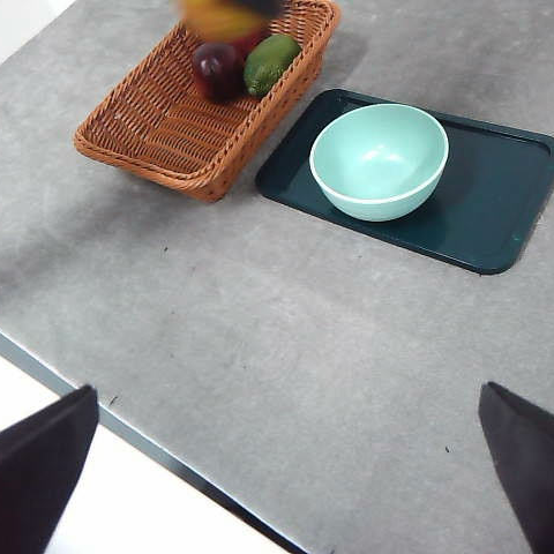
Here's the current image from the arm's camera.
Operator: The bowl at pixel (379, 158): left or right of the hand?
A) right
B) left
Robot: A) right
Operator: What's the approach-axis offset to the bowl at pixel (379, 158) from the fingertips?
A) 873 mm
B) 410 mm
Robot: B) 410 mm
